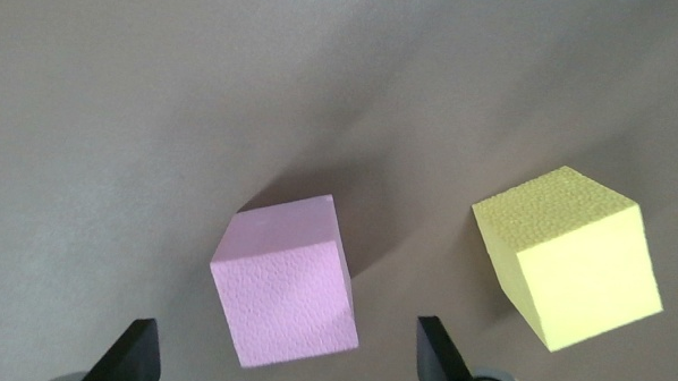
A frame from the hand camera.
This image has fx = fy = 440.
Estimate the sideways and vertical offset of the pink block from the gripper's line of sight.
0.004 meters to the left / 0.001 meters up
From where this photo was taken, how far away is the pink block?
0.201 meters
